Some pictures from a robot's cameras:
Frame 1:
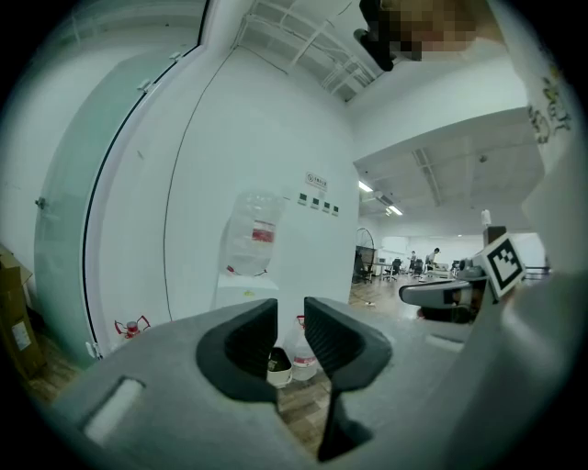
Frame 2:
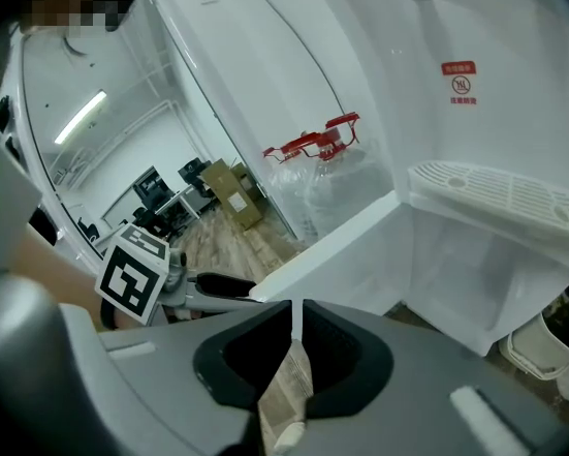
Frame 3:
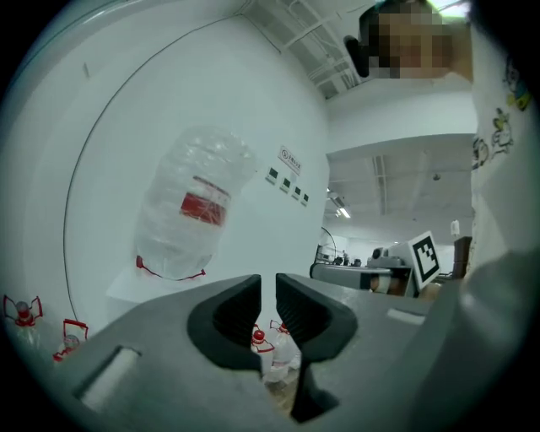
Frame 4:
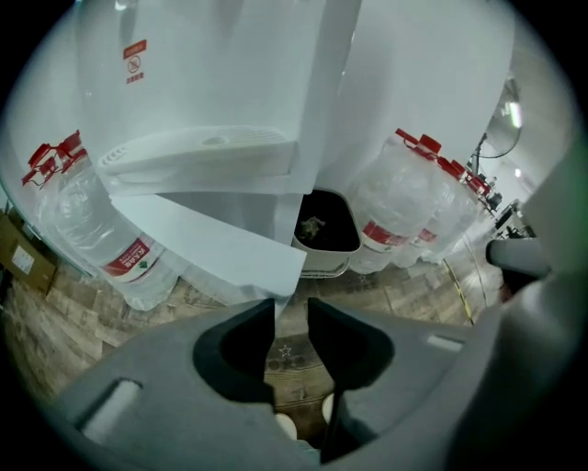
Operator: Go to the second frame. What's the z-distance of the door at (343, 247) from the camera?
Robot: From the lens, the door at (343, 247) is about 20.1 cm away.
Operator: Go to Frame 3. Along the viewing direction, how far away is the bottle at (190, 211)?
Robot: The distance from the camera to the bottle at (190, 211) is 27.8 cm.
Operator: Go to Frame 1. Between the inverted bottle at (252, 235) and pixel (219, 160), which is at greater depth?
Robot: Given the inverted bottle at (252, 235) and pixel (219, 160), the farther one from the lens is pixel (219, 160).
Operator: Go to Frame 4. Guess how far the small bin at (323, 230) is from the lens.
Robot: Looking through the camera, the small bin at (323, 230) is about 44.4 cm away.
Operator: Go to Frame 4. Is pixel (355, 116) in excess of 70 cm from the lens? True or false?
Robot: false
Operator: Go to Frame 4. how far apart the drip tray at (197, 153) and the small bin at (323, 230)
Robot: The segment joining the drip tray at (197, 153) and the small bin at (323, 230) has a length of 39.8 cm.
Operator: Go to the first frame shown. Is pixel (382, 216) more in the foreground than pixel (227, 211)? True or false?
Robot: false
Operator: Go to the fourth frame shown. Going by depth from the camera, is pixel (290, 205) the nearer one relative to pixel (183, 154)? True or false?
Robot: false
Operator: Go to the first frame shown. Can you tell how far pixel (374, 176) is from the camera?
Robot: The estimated depth of pixel (374, 176) from the camera is 367.8 cm.
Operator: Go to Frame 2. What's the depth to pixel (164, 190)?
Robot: The depth at pixel (164, 190) is 328.6 cm.
